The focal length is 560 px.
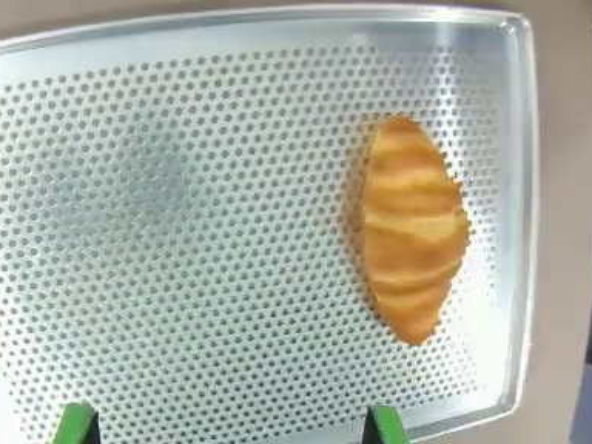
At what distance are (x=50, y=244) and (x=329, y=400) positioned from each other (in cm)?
21.5

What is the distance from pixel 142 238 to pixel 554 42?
325 millimetres

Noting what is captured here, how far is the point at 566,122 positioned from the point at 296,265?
0.775ft

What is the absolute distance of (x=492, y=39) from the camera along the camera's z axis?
360 mm

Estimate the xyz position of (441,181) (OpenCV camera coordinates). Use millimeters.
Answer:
(86, -25, 324)

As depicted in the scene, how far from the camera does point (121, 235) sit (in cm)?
31.8

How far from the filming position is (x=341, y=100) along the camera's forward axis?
340mm

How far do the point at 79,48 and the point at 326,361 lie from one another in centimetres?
25.4

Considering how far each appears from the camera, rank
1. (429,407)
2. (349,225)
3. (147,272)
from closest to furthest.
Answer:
(147,272) → (349,225) → (429,407)

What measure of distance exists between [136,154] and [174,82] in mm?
48

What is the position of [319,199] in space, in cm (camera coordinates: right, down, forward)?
(1.5, -1.4, 34.8)

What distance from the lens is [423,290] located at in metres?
0.334

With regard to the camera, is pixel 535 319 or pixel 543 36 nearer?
pixel 543 36

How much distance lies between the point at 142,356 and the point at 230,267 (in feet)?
0.263

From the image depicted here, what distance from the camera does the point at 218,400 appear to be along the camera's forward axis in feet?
1.167

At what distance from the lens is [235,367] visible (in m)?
0.354

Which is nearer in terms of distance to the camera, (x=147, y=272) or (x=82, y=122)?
(x=82, y=122)

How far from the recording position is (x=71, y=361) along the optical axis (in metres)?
0.324

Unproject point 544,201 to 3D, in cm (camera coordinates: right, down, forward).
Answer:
(19.0, -1.8, 39.8)

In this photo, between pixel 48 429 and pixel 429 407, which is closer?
pixel 48 429

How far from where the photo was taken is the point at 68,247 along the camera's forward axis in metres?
0.311

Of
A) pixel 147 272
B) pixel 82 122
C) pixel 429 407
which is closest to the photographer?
pixel 82 122

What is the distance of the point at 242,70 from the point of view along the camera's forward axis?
320 millimetres
